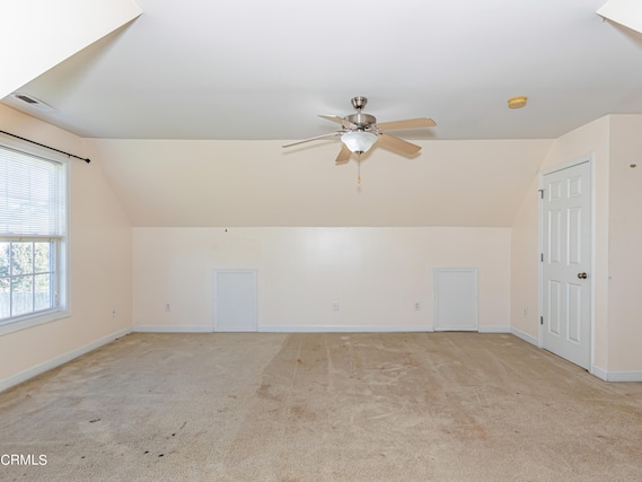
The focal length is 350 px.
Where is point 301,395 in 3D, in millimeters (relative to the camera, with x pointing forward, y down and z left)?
(2849, 1252, 159)

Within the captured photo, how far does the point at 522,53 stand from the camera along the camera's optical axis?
7.02 ft

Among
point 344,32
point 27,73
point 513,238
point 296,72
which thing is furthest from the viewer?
point 513,238

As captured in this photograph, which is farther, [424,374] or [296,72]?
[424,374]

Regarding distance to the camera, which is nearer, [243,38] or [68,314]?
[243,38]

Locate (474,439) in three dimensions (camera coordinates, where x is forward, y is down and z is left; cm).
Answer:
(225, 124, -96)

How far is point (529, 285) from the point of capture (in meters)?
4.46

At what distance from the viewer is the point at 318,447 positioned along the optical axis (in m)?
2.14

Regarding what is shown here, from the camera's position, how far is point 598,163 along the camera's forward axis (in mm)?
3334

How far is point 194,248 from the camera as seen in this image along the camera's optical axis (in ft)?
16.1

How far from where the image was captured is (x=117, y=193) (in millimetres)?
4377

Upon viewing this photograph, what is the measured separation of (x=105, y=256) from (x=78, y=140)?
1.38 m

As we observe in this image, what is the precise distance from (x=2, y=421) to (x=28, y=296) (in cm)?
124

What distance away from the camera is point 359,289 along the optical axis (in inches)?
196

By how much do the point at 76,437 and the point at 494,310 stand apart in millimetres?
4844

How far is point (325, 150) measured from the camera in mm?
4001

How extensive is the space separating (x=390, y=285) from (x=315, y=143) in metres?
2.25

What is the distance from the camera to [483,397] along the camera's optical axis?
9.33 ft

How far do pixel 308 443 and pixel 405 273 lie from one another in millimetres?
3163

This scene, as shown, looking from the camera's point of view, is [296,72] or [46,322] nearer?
[296,72]

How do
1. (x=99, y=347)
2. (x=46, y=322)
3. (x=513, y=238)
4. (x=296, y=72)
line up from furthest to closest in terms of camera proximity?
(x=513, y=238), (x=99, y=347), (x=46, y=322), (x=296, y=72)

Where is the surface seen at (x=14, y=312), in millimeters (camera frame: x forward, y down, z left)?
(3024, 633, 2734)

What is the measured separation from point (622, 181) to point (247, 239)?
4.11m
